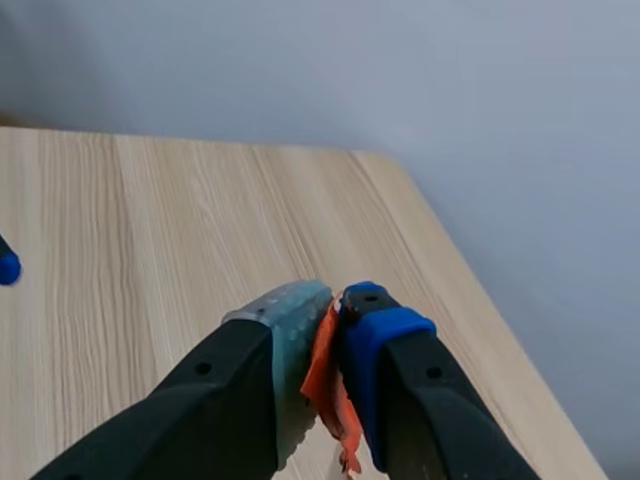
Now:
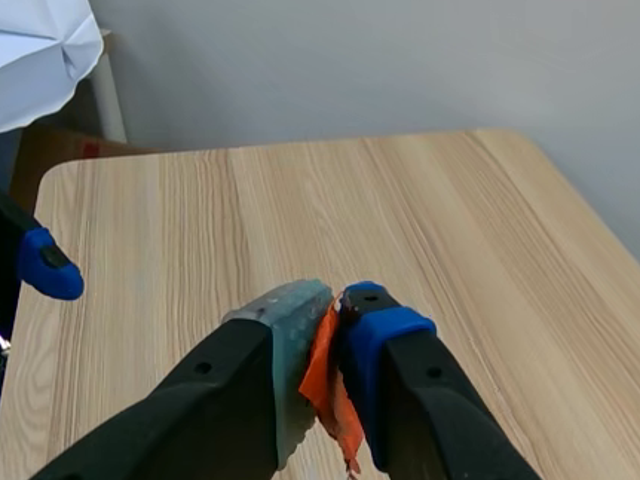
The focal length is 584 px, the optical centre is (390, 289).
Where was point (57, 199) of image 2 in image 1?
out of view
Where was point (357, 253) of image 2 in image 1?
[239, 255]
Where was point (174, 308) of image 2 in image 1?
[54, 291]
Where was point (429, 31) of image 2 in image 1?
[323, 55]
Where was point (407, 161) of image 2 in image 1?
[291, 172]
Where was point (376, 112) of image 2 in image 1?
[263, 119]
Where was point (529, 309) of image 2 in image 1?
hidden
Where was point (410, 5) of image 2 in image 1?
[308, 27]
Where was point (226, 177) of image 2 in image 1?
[111, 164]
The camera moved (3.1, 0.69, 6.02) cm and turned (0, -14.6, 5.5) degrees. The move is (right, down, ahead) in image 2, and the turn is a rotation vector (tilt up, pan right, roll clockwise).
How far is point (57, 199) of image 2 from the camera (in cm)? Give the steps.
Match in image 1: out of view, so can't triangulate
Depth ≈ 59.3 cm
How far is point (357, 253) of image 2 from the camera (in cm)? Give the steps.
Match in image 1: (239, 255)
Lens distortion: small
Corrected for the turn = (239, 255) rotated by (0, 14.6, -5.5) degrees = (388, 263)
Disparity in x = 388 − 357 = 31 px
Pixels from centre = 388 − 390 = -2 px
Depth = (focal length × move right − pixels from centre × move ahead) / disparity = (584 × 3.1 − (-2) × 6.02) / 31 = (1810.4 − (-12.04)) / 31 = 1822.44 / 31 = 58.8 cm
